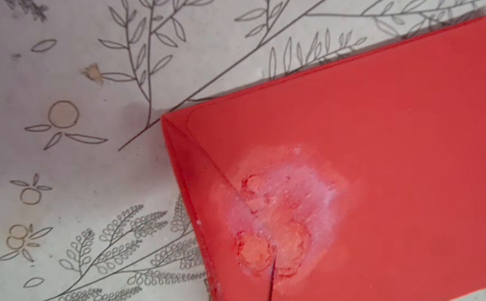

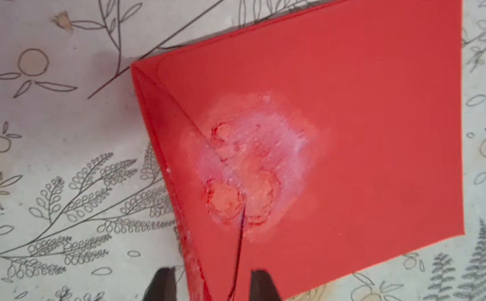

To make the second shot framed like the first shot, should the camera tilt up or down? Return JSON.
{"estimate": "up"}
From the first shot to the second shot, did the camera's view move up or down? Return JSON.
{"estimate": "down"}
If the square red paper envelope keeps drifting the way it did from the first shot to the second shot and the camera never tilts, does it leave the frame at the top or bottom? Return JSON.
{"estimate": "top"}
